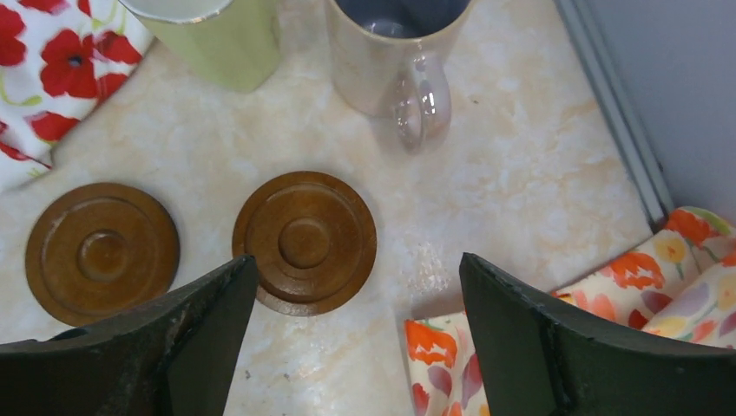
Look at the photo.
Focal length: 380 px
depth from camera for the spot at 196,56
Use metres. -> 0.234 m
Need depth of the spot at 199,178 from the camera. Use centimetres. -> 29.8 cm
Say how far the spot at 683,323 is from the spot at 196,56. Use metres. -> 0.375 m
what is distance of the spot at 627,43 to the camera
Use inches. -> 13.0 in
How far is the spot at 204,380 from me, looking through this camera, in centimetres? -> 10.0 cm
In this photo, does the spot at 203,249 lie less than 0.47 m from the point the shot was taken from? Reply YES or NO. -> YES
